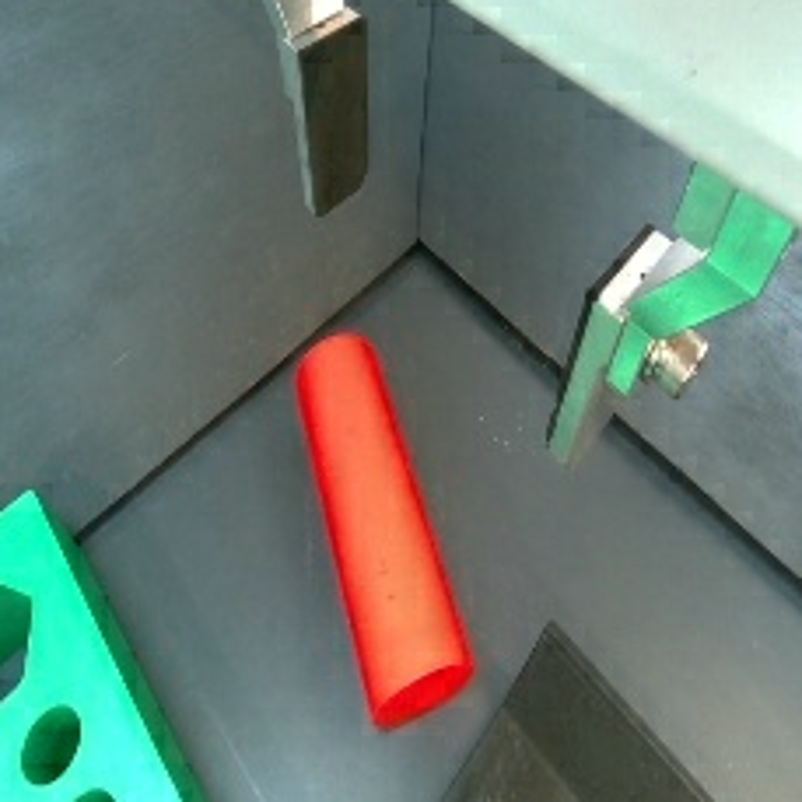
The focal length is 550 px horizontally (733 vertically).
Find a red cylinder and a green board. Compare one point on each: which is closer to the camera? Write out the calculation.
Red cylinder: at (386, 530), depth ≈ 25.9 cm
Green board: at (57, 705), depth ≈ 22.0 cm
Comparison: 22.0 < 25.9
Closer to the camera: green board
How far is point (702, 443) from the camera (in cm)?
31.1
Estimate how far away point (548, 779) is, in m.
0.25
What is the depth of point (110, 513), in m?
0.31
